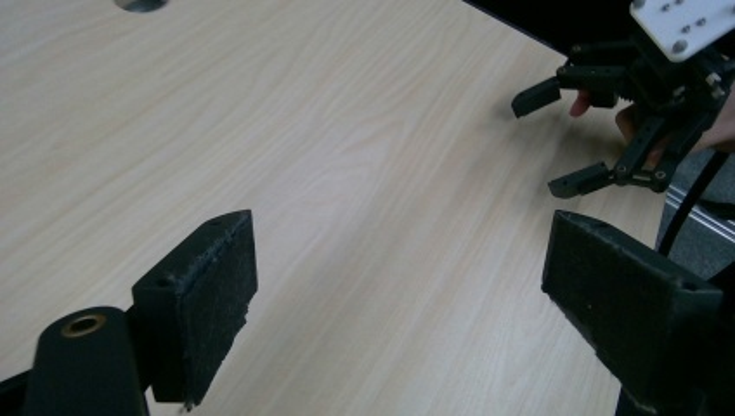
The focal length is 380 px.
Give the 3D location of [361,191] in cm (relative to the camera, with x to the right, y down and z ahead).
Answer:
(-0.5, -1.3, 29.5)

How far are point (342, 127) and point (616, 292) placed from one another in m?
0.273

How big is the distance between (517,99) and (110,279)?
33.9 cm

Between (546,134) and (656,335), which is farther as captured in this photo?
(546,134)

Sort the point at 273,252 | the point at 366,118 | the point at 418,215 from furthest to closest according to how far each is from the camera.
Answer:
the point at 366,118 > the point at 418,215 > the point at 273,252

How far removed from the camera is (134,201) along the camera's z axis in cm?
25.8

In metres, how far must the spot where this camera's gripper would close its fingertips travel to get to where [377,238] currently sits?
0.164

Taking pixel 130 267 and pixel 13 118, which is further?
pixel 13 118

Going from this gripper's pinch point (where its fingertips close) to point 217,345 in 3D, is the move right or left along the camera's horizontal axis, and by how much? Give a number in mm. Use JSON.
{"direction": "left", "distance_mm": 40}

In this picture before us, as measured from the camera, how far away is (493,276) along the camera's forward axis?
278mm

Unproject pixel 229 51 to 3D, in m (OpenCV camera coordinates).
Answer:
(-0.127, -0.145, 0.344)

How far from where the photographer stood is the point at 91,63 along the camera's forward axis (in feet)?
1.017

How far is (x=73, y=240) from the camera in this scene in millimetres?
239

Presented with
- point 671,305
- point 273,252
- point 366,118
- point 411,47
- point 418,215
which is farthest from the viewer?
point 411,47

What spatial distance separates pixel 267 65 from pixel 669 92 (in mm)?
321

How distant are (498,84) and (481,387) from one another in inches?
11.38

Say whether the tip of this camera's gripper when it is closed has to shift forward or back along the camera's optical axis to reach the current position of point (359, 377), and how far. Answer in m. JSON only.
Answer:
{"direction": "forward", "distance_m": 0.115}

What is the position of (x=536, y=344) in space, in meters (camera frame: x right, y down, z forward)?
(0.116, 0.093, 0.258)

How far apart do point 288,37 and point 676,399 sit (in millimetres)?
386

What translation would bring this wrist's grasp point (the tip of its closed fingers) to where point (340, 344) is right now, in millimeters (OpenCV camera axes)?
(-27, 78, 123)

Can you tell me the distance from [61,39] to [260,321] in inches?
11.80

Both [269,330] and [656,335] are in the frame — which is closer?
[656,335]

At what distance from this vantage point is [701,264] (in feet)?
3.762

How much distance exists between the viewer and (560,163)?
0.345 meters

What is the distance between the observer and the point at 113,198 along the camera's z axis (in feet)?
0.843

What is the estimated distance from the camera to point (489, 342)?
0.253m

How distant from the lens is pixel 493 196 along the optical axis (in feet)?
1.031
